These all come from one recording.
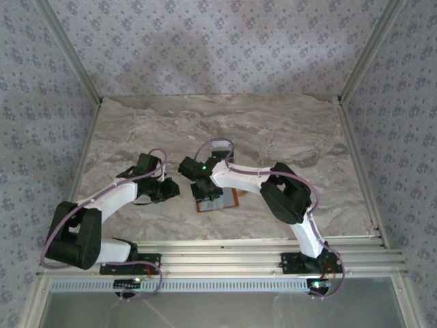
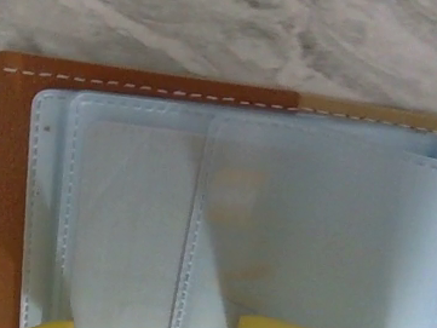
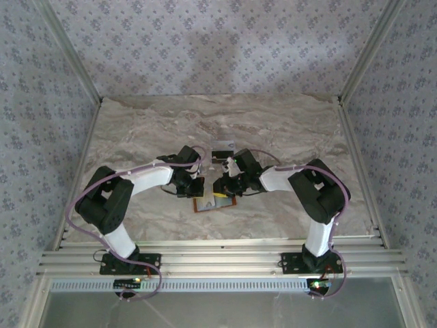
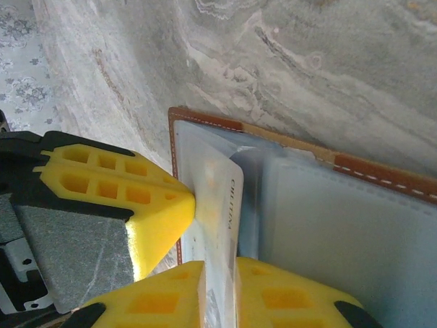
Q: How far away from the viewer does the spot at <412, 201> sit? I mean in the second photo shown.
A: approximately 96 mm
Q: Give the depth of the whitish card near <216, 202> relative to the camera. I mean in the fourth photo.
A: approximately 106 mm
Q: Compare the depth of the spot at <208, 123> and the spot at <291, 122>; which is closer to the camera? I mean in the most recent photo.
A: the spot at <291, 122>
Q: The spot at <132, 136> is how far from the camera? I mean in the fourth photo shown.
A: approximately 213 mm
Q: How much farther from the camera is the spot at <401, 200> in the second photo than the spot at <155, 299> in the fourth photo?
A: 24 mm
